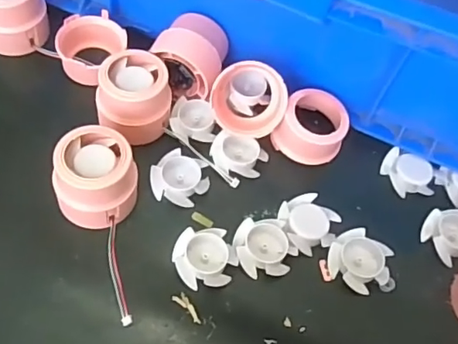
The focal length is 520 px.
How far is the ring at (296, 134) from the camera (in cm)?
38.4
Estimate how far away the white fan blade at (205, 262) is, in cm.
33.8
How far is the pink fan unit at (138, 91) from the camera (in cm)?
37.7
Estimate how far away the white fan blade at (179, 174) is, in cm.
36.7
